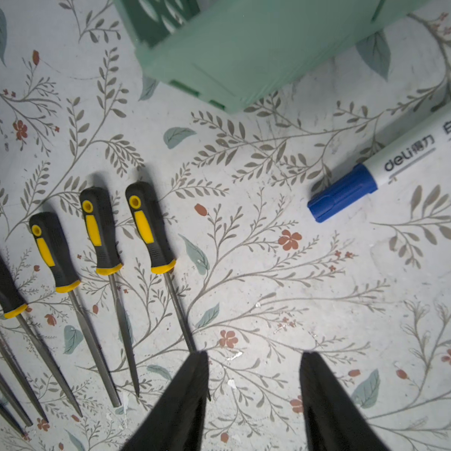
> How much distance separates the camera from the handle at (46,227) (inches)? Round it. Digits only.
8
